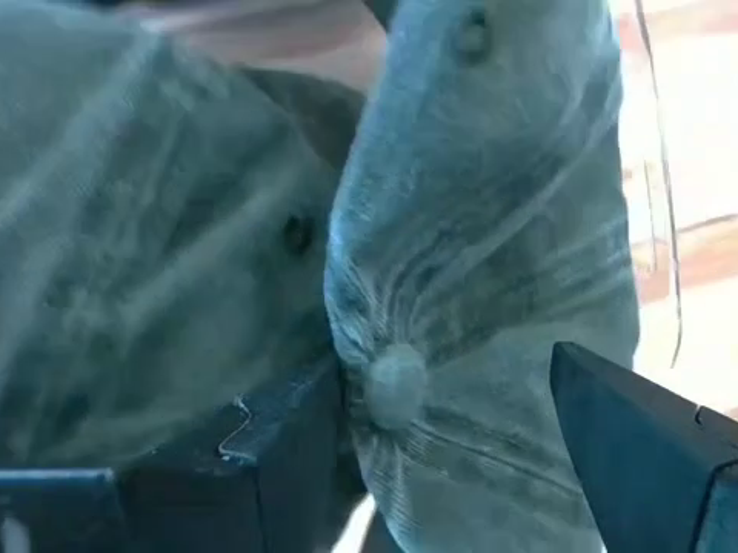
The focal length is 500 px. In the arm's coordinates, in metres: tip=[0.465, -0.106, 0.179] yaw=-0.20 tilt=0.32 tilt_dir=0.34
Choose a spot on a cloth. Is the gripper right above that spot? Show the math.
Cloth: at (480, 269)
Spot straight below the gripper: (460, 366)
Error right in the picture: about 0.004 m
Error up in the picture: about 0.021 m
Picture right, in the arm's axes = (cos(yaw), sin(yaw)) = (cos(-0.20), sin(-0.20)) = (0.980, -0.199)
Picture up, in the arm's axes = (-sin(yaw), cos(yaw)) = (0.199, 0.980)
Move = error right * picture right + error up * picture up = 0.004 * (0.980, -0.199) + 0.021 * (0.199, 0.980) = (0.008, 0.020) m
Goal = tip + move = (0.465, -0.106) + (0.008, 0.020) = (0.473, -0.086) m
Length of the move = sqrt(0.008^2 + 0.020^2) = 0.022 m
Lined up (within 0.02 m)? 0.022 >= 0.02, so no
